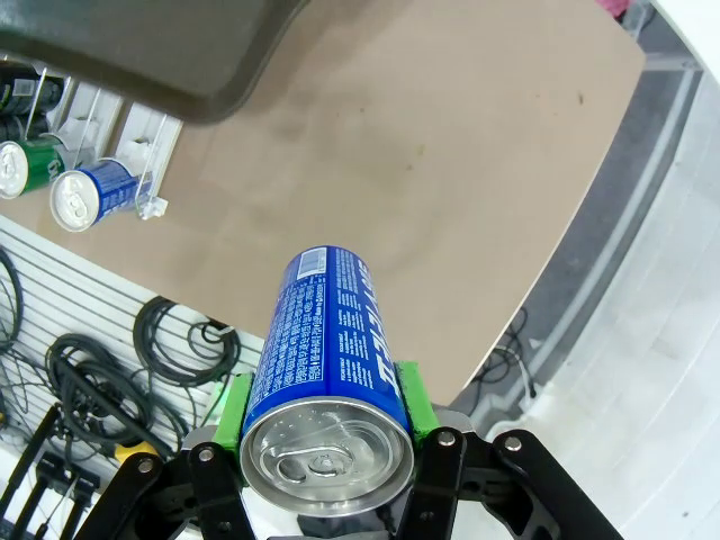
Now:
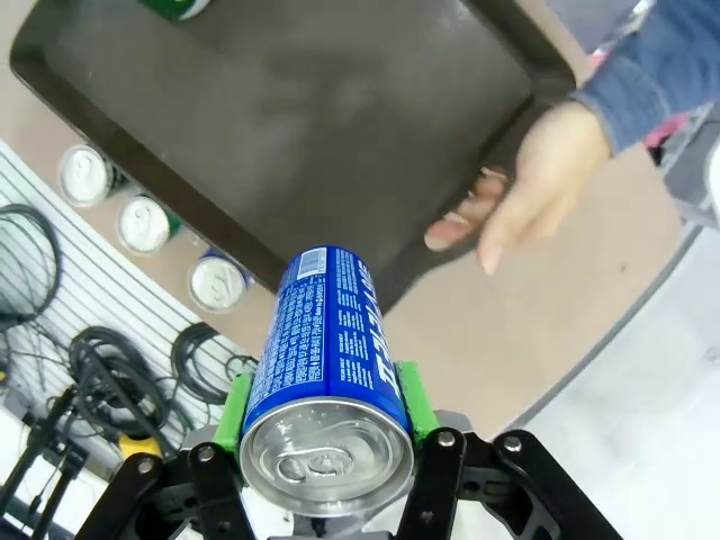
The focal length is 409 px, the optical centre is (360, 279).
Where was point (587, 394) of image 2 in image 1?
[624, 303]
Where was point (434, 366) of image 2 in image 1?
[390, 265]
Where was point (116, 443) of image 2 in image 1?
[113, 456]
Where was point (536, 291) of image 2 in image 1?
[482, 146]
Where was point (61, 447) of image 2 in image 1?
[67, 474]
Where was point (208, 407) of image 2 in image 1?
[188, 393]
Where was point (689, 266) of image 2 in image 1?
[689, 142]
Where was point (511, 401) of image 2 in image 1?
[504, 292]
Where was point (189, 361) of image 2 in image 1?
[154, 346]
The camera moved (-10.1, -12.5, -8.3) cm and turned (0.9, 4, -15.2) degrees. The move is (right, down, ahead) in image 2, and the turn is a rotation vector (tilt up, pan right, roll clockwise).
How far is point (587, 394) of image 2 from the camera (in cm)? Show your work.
Match in image 1: (624, 303)
Lens distortion: too large to triangulate
Depth by eye ≈ 158.6 cm
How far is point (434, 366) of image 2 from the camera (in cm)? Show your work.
Match in image 1: (390, 265)
Lens distortion: small
Without the rotation = (390, 265) rotated by (-0.9, -4, 15.2) degrees = (363, 276)
Parallax in y = 276 − 366 = -90 px
Pixels from centre = 276 − 279 = -3 px
Depth = (focal length × move down − pixels from centre × move ahead) / parallax = (409 × (-12.5) − (-3) × (-8.3)) / (-90) = (-5112.5 − 24.9) / (-90) = -5137.4 / (-90) = 57.1 cm
